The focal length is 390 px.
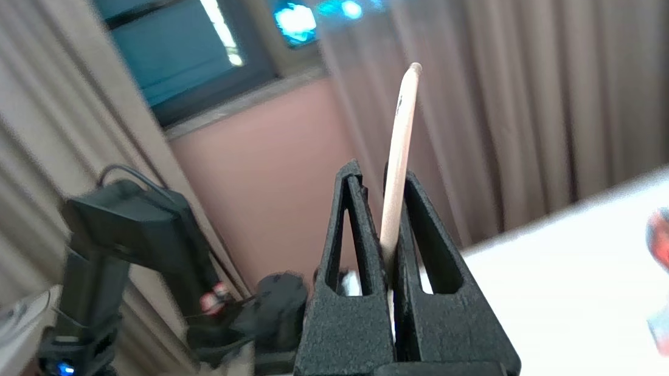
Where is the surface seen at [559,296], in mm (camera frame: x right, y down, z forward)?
(492, 237, 837)

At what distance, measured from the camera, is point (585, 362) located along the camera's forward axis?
703 millimetres

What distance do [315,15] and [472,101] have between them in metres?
0.73

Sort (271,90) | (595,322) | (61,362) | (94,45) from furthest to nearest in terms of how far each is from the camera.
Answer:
(271,90) > (94,45) > (595,322) > (61,362)

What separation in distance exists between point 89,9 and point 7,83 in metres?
0.34

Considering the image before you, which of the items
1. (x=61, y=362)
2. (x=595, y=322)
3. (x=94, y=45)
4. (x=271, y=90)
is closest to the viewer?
(x=61, y=362)

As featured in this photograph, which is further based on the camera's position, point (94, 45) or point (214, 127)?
point (214, 127)

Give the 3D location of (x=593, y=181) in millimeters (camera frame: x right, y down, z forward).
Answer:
(1124, -27, 1655)

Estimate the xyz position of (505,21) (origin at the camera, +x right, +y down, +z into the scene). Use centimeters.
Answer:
(63.8, -62.5, 144.4)

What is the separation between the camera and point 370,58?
146.8 centimetres

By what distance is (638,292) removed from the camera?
0.78 m

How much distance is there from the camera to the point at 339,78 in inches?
57.64

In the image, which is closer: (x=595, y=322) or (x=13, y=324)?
(x=595, y=322)

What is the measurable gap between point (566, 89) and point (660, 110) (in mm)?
436

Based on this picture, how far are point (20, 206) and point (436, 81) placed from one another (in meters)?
1.61

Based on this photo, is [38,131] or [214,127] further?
[214,127]

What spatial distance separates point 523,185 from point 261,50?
123.2 centimetres

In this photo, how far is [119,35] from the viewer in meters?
1.46

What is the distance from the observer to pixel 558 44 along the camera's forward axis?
1490 millimetres

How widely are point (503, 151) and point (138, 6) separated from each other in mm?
1528

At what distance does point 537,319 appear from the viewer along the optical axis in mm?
813

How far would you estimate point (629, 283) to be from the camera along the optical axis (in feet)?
2.62

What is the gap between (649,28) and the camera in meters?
1.49
